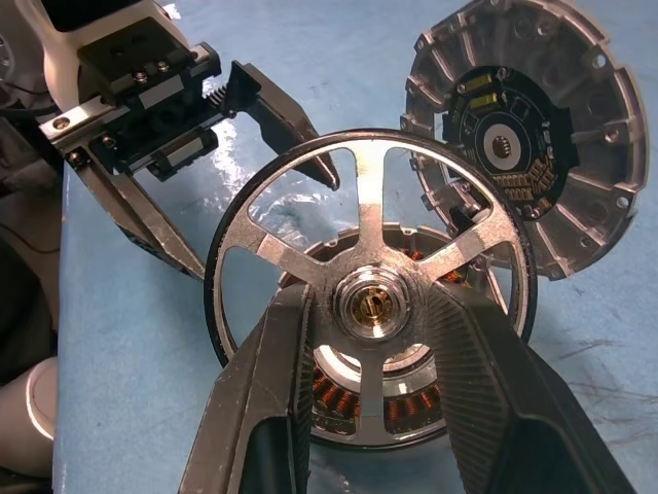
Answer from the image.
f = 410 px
Estimate how far from the lens the spoked rotor at pixel (x=370, y=232) is. (Unit: centimeters) Answer in JSON. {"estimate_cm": 9.4}
hey which is further back, point (x=82, y=424) or point (x=185, y=300)
Answer in JSON. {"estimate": "point (x=185, y=300)"}
What distance separates the spoked rotor at pixel (x=370, y=232) from point (x=378, y=103)? (Unit: centimeters) Answer in JSON. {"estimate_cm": 23.5}
